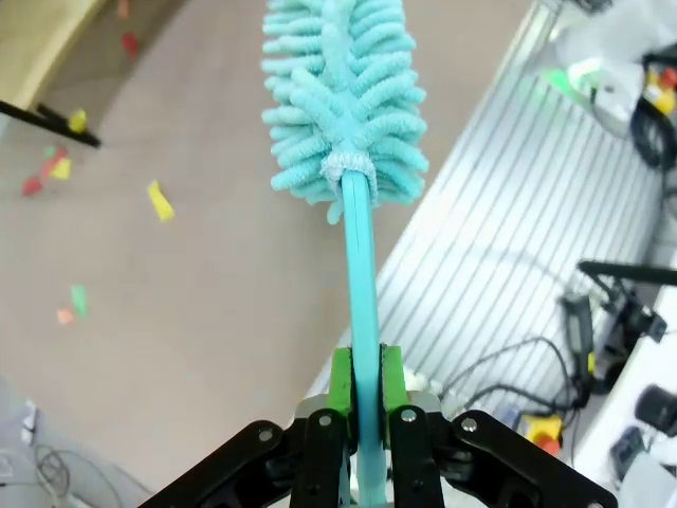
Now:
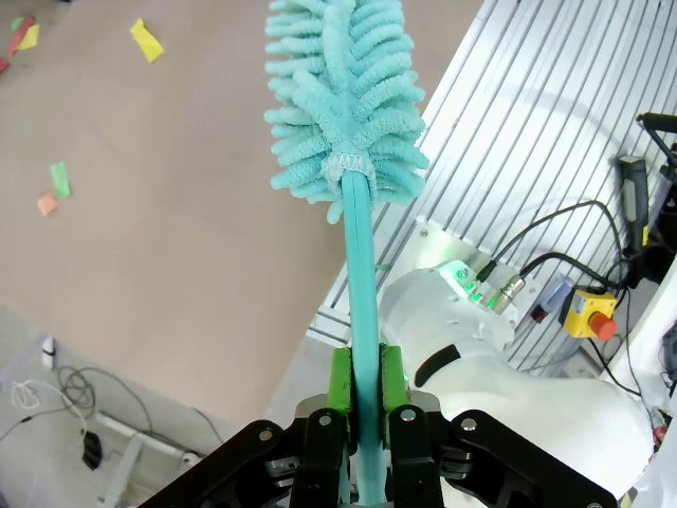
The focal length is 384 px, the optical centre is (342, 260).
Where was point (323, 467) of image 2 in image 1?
on the gripper
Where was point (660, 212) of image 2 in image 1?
[606, 342]
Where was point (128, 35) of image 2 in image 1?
[144, 193]
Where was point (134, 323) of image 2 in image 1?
[132, 426]
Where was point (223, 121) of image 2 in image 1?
[218, 278]
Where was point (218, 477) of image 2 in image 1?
on the gripper
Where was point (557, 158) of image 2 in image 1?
[504, 302]
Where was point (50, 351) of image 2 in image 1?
[30, 428]
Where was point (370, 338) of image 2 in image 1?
moved
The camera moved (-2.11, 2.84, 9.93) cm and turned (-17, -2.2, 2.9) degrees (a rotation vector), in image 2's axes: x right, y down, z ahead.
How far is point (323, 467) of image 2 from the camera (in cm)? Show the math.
In image 1: it moves with the camera, so can't triangulate
Depth ≈ 8.5 cm
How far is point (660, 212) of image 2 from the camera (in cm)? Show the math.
In image 1: (606, 342)
Lens distortion: too large to triangulate
Depth ≈ 52.5 cm
